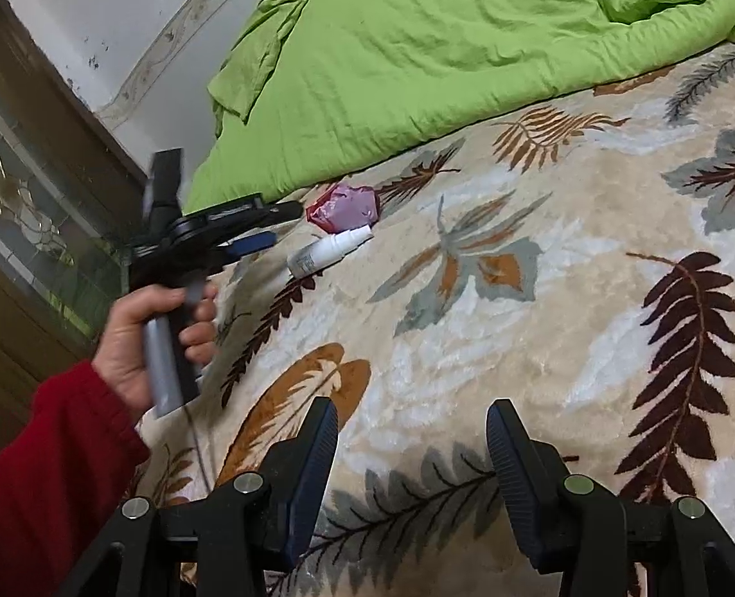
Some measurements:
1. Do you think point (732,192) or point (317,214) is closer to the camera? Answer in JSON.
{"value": "point (732,192)"}
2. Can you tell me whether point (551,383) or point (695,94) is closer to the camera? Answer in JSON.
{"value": "point (551,383)"}
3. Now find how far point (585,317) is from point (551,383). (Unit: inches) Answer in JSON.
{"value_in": 2}
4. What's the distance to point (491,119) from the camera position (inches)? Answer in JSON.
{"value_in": 18}
